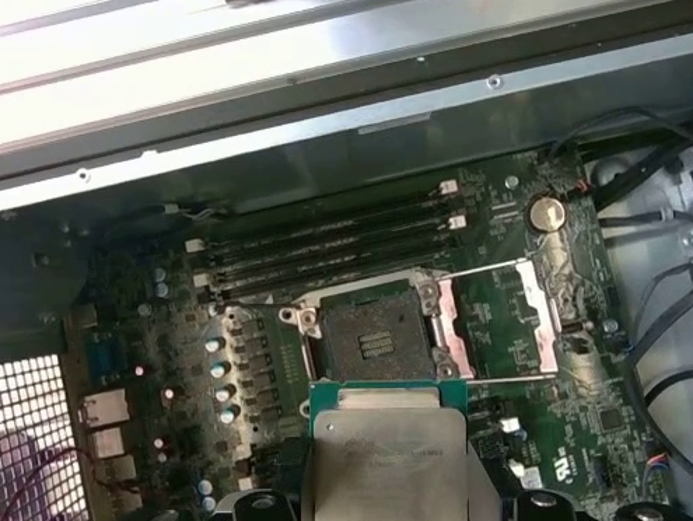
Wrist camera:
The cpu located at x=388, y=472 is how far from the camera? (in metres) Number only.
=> 0.157
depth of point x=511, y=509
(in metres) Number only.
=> 0.113
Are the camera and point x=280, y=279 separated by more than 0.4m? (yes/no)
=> no
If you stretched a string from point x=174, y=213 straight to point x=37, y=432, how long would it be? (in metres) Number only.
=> 0.123
